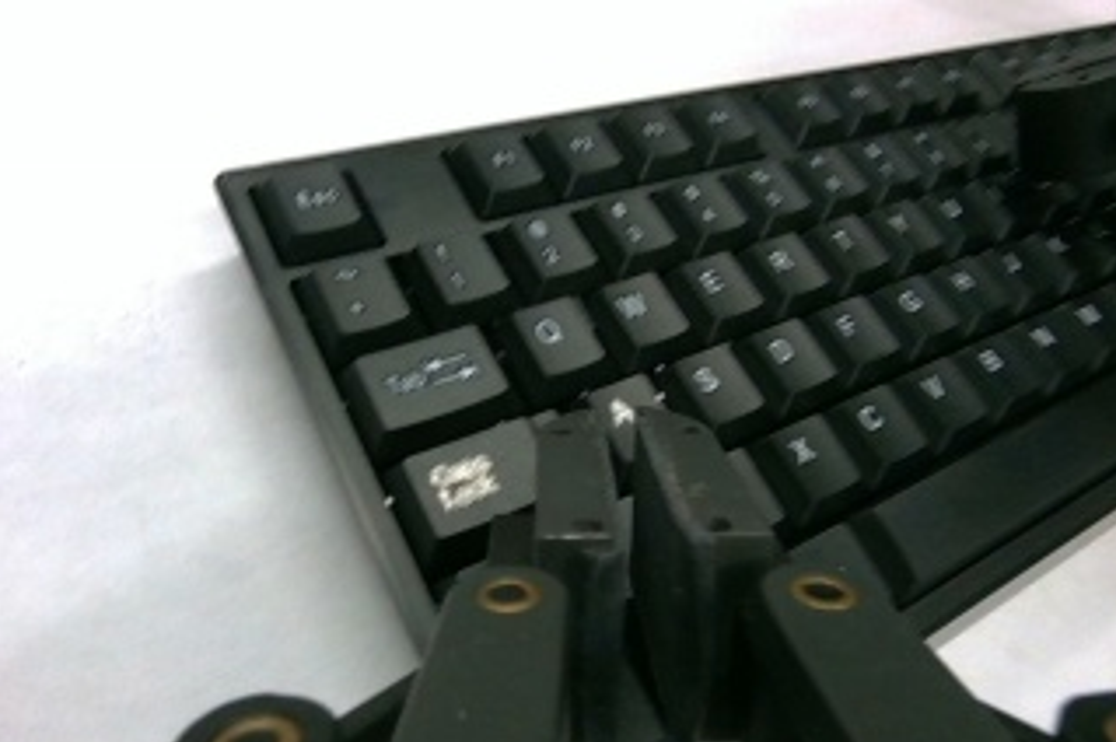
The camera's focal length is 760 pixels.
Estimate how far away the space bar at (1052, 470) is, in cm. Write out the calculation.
Real span ≈ 1.6 cm
Edges: (1024, 425), (1068, 496)
Apparent span = √((1068 - 1024)² + (496 - 425)²) = 84 px
Distance = focal length × real span / apparent span = 760 × 1.6 / 84 = 14.5 cm
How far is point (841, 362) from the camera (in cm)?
15.1
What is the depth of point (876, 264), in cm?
16.3
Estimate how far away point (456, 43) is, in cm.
20.3
